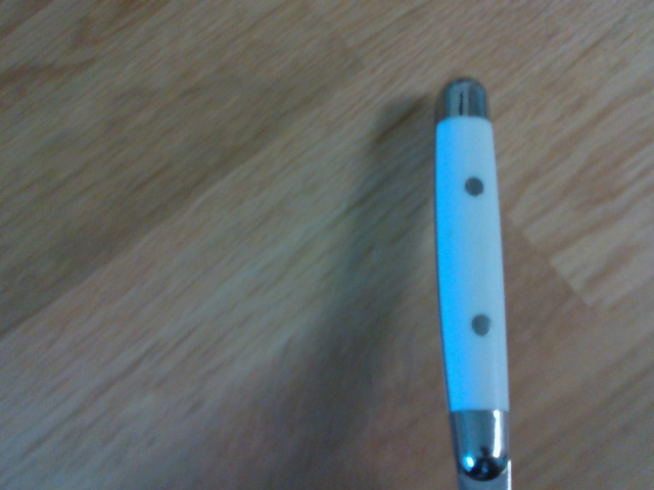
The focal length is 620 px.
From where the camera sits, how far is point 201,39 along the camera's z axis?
183 millimetres

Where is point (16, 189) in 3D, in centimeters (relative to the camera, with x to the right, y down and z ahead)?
(-9.0, -1.4, 18.0)

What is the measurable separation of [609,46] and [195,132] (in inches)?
4.85

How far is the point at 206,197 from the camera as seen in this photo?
0.180 m

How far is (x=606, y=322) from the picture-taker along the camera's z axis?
176 millimetres

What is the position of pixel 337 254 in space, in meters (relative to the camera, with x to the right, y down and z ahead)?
(0.003, 0.004, 0.178)

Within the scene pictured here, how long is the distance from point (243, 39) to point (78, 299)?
0.089 meters

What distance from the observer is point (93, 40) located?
0.605ft

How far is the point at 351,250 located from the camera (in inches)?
7.01

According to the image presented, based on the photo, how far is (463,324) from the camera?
14.2 centimetres

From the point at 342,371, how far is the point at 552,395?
2.31 inches

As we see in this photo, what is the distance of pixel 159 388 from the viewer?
17.4 cm

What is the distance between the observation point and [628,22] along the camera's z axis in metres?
0.183

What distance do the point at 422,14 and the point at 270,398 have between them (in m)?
0.120

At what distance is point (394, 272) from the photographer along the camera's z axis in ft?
0.582

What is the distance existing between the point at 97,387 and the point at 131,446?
19 millimetres

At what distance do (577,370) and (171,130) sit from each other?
0.441 ft

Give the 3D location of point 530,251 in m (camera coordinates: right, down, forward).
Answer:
(0.058, 0.004, 0.178)
